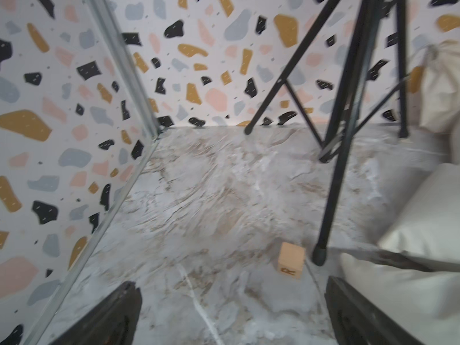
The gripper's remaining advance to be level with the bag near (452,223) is 10.4 cm.
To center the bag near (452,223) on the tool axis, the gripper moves 24.0 cm right and 4.7 cm down.
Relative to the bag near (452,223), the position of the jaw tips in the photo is lower.
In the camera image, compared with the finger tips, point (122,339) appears lower.
